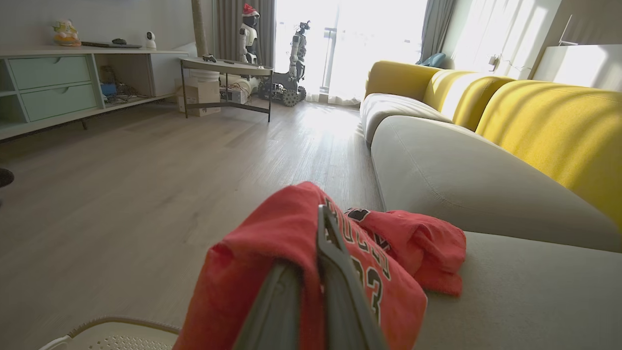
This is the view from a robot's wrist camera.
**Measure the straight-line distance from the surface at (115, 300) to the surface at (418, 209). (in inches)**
33.4 inches

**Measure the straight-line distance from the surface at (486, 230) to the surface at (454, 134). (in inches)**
27.5 inches

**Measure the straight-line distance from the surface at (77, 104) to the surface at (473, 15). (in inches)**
140.4 inches

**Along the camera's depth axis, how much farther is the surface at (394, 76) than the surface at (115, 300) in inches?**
78.8 inches

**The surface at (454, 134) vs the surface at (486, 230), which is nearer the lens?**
the surface at (486, 230)

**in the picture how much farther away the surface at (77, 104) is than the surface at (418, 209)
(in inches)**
29.1 inches

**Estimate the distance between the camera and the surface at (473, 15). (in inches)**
101.7 inches

